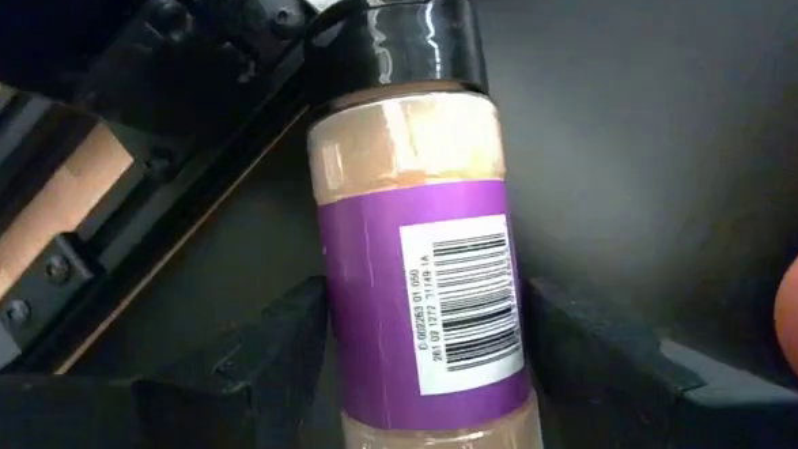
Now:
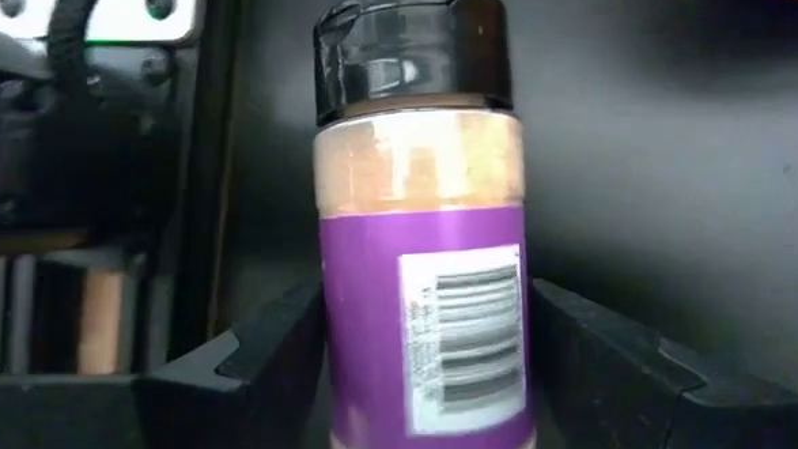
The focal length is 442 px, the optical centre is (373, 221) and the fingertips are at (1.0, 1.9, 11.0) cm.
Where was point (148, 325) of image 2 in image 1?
[132, 215]
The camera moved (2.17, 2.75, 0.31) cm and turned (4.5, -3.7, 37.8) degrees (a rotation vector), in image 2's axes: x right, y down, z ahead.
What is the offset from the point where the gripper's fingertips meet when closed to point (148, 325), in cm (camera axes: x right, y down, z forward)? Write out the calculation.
In image 1: (132, 215)
Lens distortion: small
With the camera's turn undone = (132, 215) rotated by (-4.5, 3.7, -37.8) degrees = (219, 385)
Parallax in x = 219 − 148 = 71 px
Pixels from centre = 219 − 373 = -154 px
Depth = (focal length × move right − pixels from centre × move ahead) / parallax = (442 × 2.17 − (-154) × 0.31) / 71 = (959.14 − (-47.74)) / 71 = 1006.88 / 71 = 14.2 cm
Right of the camera = (x − centre x) × depth / focal length = (148 − 373) × 14.2 / 442 = -7.2 cm
Down from the camera = (y − centre y) × depth / focal length = (325 − 221) × 14.2 / 442 = 3.3 cm
Offset = (right, down, depth) − fingertips = (-7.2, 3.3, 14.2) − (1.0, 1.9, 11.0) = (-8.2, 1.4, 3.2) cm
Is that point where the fingertips would close? no
